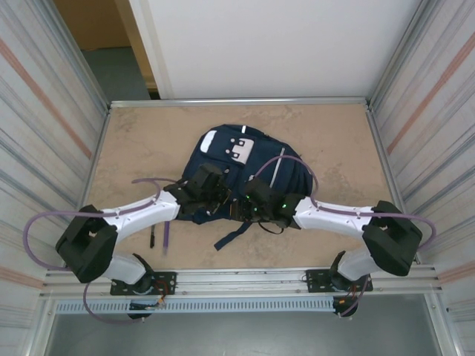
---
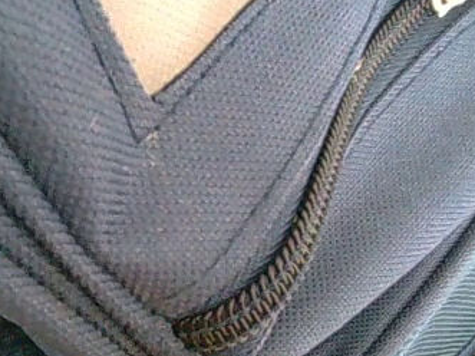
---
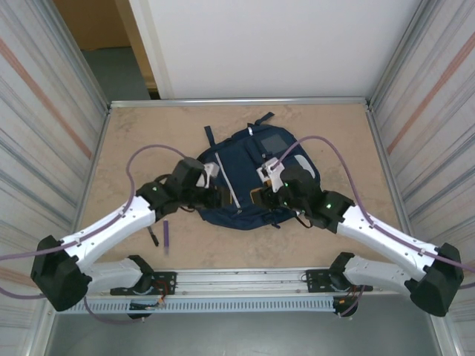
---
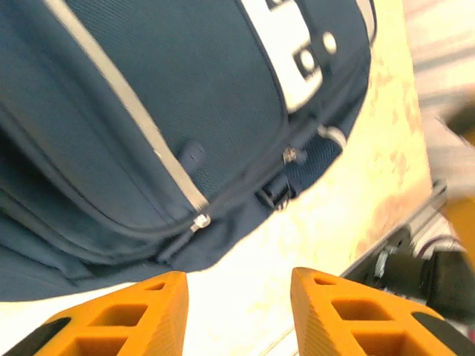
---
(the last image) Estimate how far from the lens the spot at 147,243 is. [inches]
6.6 in
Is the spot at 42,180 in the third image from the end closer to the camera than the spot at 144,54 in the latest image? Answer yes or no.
yes
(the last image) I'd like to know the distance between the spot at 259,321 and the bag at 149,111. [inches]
9.7 in
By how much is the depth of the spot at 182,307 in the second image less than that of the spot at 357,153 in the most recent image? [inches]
13.1 in
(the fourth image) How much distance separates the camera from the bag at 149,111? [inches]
6.2 in
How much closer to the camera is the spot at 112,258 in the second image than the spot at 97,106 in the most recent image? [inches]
2.5 in
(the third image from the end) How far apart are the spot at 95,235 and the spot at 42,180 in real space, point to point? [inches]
0.4 in
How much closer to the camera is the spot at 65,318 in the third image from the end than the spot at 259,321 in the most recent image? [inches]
9.0 in
